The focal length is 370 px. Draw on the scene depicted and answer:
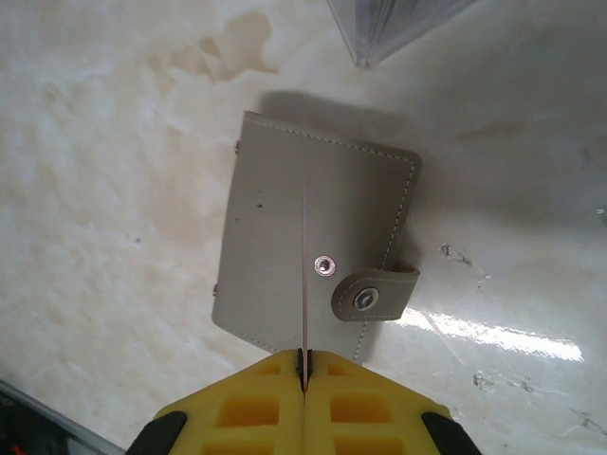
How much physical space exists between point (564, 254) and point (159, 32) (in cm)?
20.3

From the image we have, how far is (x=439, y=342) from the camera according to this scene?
0.507 ft

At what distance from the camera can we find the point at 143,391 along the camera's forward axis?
10.24 inches

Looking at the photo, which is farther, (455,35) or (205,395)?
(455,35)

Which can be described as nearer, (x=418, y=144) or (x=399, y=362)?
(x=418, y=144)

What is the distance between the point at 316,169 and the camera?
0.472ft

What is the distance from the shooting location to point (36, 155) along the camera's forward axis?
0.846ft

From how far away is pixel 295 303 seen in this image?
166 millimetres

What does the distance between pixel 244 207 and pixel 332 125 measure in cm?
5.1

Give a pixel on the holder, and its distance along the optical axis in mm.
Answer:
[276, 238], 160 mm

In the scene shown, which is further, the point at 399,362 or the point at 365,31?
the point at 399,362

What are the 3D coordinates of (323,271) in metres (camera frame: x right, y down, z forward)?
(0.008, 0.017, 0.154)

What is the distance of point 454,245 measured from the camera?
0.143m

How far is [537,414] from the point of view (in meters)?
0.143

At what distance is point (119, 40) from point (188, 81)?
0.053m

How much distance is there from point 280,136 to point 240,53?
51mm

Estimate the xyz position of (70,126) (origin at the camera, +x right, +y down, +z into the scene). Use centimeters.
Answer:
(-14.8, -6.7, 23.4)

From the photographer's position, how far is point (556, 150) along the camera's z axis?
0.122 metres
